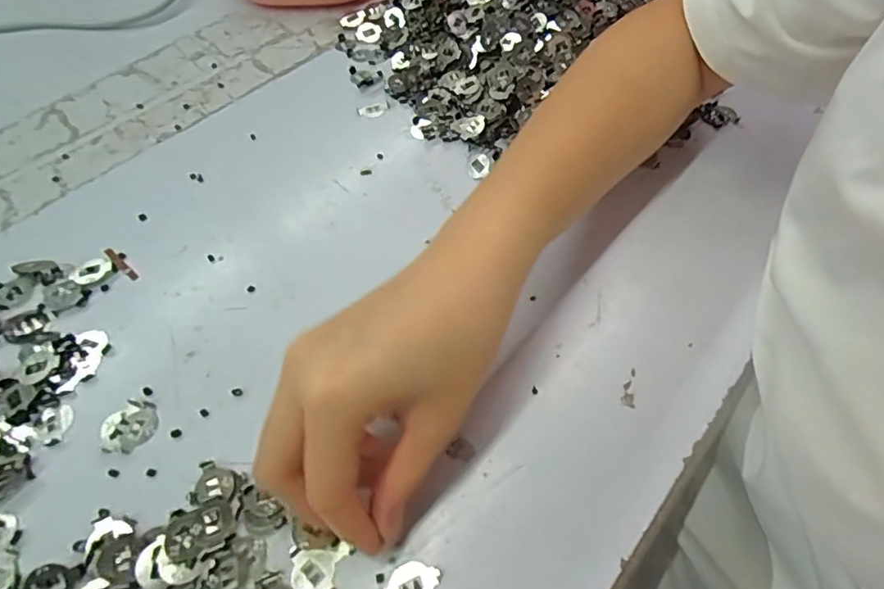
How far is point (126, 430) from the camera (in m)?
0.25
